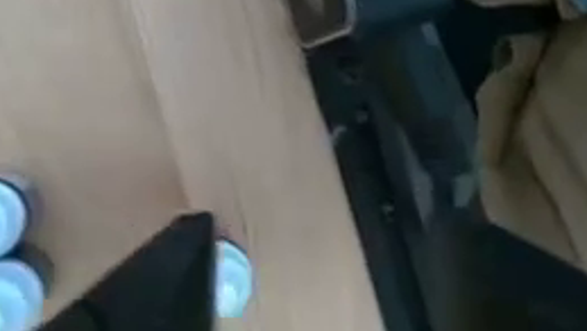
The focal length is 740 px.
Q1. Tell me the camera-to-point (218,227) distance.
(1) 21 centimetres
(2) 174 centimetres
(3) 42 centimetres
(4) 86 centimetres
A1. 1

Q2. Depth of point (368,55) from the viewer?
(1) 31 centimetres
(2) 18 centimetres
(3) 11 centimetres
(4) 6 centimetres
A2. 2

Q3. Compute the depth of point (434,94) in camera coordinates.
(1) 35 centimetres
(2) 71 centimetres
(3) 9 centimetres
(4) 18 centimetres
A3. 4

